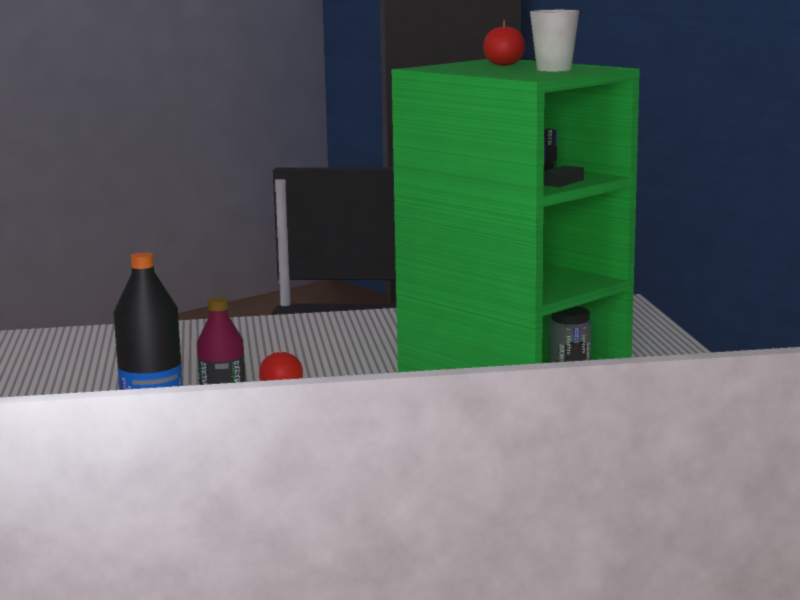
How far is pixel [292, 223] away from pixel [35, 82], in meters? Taking depth into account, pixel [292, 223] and pixel [35, 82] are 1.6 m apart.
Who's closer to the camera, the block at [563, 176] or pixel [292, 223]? In this photo, of the block at [563, 176] and pixel [292, 223], the one closer to the camera is the block at [563, 176].
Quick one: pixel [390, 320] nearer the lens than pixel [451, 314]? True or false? False
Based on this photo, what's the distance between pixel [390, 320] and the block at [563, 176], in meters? In the real scene, pixel [390, 320] and the block at [563, 176] are separated by 0.7 m, point to point.
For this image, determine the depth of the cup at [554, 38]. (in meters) The distance from the camera to the cup at [554, 38] is 2.1 m.
